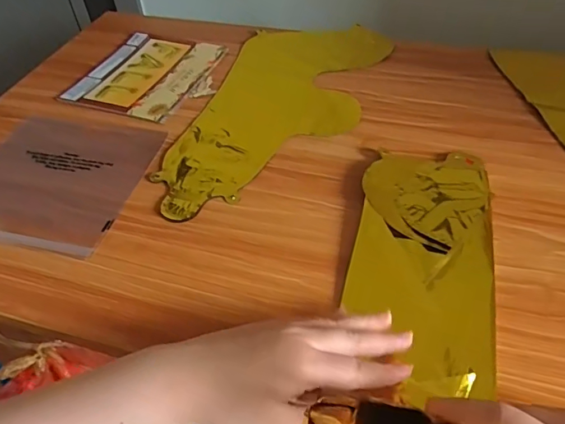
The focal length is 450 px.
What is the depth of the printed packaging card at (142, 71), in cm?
63.3
